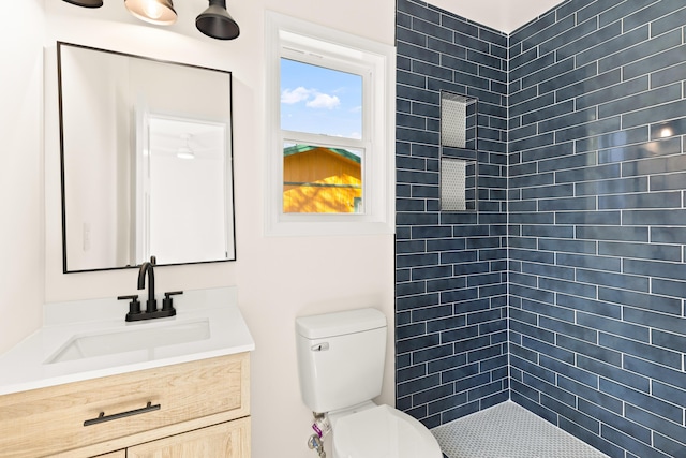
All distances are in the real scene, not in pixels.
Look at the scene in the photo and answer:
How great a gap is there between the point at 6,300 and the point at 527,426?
8.67ft

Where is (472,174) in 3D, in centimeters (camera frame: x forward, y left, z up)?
(232, -86, 36)

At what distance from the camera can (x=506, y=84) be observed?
7.91 ft

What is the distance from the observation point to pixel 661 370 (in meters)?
1.65

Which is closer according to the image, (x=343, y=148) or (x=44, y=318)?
(x=44, y=318)

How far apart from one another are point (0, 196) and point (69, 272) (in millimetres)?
378

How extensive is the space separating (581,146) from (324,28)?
156 centimetres

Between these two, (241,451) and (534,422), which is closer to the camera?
(241,451)

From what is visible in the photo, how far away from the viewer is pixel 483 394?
7.64ft

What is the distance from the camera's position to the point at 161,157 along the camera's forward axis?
146 centimetres

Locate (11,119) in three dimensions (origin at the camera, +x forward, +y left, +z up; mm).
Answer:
(1099, 1050, 346)

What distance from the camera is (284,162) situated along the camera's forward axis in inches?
71.7

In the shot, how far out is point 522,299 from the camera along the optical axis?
234cm

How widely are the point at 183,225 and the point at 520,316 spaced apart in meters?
2.17

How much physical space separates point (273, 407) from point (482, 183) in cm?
183

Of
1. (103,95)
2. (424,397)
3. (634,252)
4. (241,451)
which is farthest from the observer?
(424,397)

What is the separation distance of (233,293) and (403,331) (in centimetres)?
101

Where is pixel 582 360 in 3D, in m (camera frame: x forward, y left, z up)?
(1.98, -1.37, -0.75)

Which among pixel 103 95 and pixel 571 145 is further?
pixel 571 145

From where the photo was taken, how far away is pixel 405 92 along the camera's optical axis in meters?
2.01

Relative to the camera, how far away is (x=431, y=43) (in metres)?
2.10

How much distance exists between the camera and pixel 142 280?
1.28 meters

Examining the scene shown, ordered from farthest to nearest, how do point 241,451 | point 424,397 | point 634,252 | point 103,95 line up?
1. point 424,397
2. point 634,252
3. point 103,95
4. point 241,451
